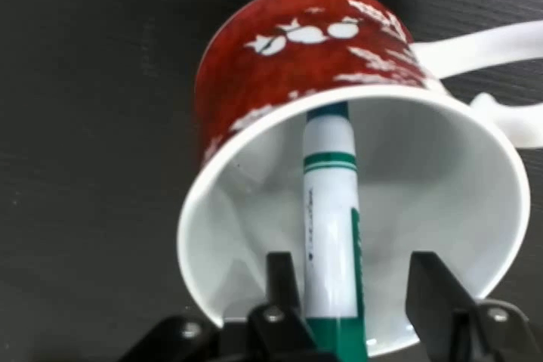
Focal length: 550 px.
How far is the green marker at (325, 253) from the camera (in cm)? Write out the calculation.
Physical span ≈ 1.7 cm
Endpoints: (306, 255), (361, 251)
Span in pixels = sqrt((361 - 306)^2 + (255 - 251)^2) = 55 px
Depth = focal length * physical span / span in pixels = 550 * 1.7 / 55 = 17.0 cm
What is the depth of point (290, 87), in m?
0.14
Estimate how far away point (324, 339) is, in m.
0.16
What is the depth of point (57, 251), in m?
0.27
